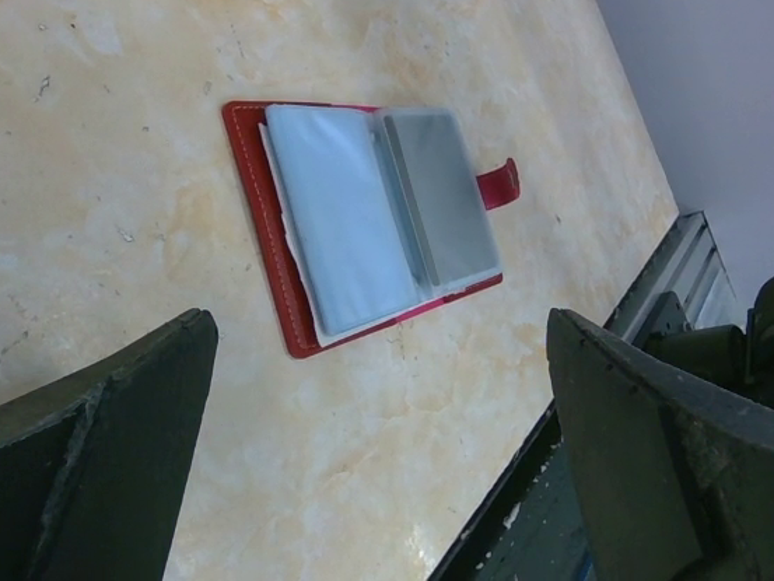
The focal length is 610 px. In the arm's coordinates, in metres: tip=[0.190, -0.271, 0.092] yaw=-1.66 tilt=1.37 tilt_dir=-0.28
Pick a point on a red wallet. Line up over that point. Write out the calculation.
Red wallet: pixel (242, 111)
Going straight down, the gripper lands at: (207, 376)
Offset right in the image ≈ -0.004 m
Offset up in the image ≈ 0.103 m
Image right, in the arm's axes = (cos(yaw), sin(yaw)) = (cos(-1.66), sin(-1.66)) = (-0.089, -0.996)
Image up, in the arm's axes = (-sin(yaw), cos(yaw)) = (0.996, -0.089)
Move = offset right × image right + offset up × image up = -0.004 × (-0.089, -0.996) + 0.103 × (0.996, -0.089) = (0.103, -0.005) m
Goal = tip + move = (0.190, -0.271) + (0.103, -0.005) = (0.293, -0.276) m
Distance to move = √(0.103² + (-0.005)²) = 0.103 m
Lined up already (within 0.02 m)? 0.103 ≥ 0.02, so no
